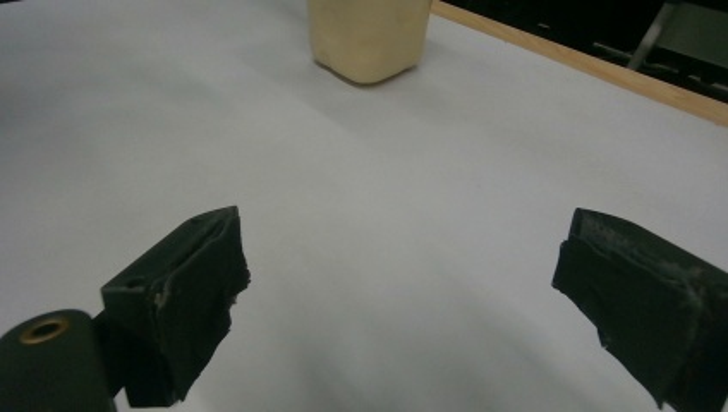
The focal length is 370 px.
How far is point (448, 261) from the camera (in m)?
0.200
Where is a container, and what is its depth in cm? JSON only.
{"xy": [370, 33], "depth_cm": 28.0}
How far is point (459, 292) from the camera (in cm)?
18.8
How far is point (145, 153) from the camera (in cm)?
24.8
